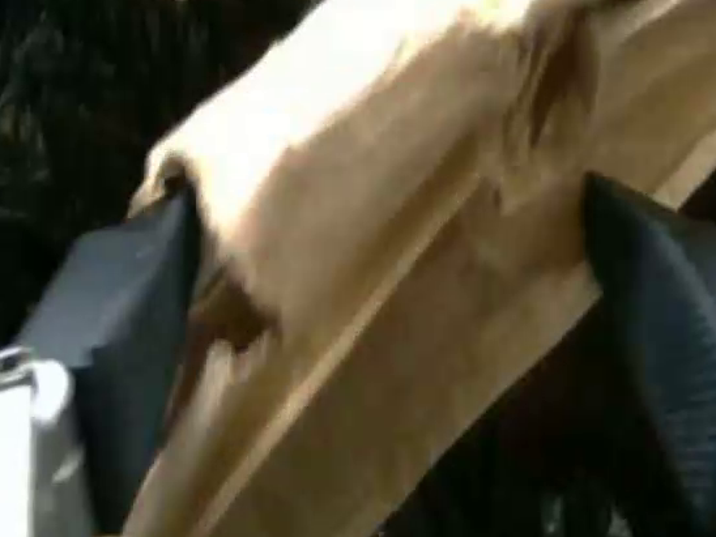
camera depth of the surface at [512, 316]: 5 inches.
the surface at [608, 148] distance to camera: 5 inches.
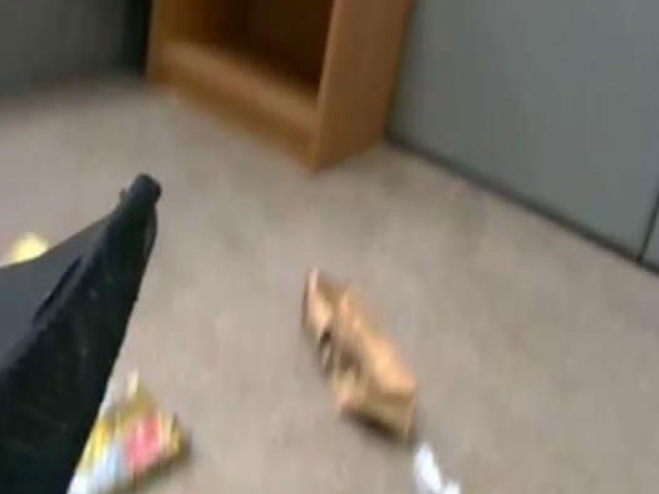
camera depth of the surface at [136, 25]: 48 inches.
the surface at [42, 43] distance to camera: 41 inches.
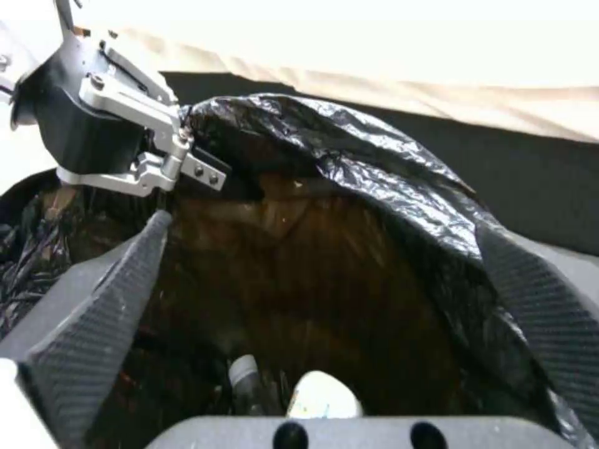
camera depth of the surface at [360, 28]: 15 inches.
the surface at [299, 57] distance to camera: 17 inches.
